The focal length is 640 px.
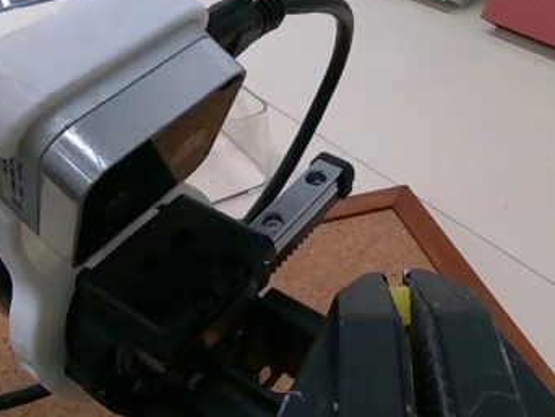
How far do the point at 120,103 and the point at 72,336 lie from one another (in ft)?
0.230

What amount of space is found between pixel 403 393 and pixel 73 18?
0.084 m

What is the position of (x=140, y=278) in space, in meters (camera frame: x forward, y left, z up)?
(0.144, 0.030, -0.016)

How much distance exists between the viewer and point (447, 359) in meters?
0.069

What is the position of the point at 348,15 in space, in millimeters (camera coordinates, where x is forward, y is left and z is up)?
(194, -22, 58)

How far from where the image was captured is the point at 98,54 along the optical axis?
0.109 meters

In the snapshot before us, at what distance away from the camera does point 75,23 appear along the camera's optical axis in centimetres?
11.1

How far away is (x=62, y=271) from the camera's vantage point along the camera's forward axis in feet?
0.474

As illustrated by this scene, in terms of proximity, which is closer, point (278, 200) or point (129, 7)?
point (129, 7)

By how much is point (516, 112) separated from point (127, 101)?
44.0cm

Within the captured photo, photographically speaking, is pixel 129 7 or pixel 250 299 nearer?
pixel 129 7

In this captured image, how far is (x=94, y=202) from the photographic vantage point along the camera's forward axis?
0.370ft

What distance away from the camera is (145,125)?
108mm

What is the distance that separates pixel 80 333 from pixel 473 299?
0.102 metres

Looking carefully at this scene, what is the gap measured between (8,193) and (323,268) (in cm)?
22.8

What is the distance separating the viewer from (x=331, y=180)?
0.586ft

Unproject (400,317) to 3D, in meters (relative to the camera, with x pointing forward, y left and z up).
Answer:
(0.078, -0.015, -0.014)

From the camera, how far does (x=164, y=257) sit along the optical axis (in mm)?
148

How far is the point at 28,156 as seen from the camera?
107mm

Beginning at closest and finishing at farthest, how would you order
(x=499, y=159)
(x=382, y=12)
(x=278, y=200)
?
(x=278, y=200) → (x=499, y=159) → (x=382, y=12)

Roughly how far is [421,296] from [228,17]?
83 millimetres

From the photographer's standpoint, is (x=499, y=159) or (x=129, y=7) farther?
(x=499, y=159)

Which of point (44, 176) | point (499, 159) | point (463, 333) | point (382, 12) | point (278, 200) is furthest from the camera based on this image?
point (382, 12)
